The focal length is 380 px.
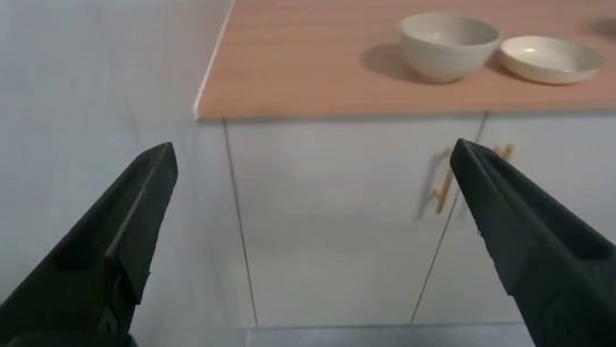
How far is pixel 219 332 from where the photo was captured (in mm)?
656

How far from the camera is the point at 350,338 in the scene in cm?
98.8

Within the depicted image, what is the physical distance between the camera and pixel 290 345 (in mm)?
970

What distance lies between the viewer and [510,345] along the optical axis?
3.215ft

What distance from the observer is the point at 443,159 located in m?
0.640

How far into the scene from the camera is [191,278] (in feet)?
1.627
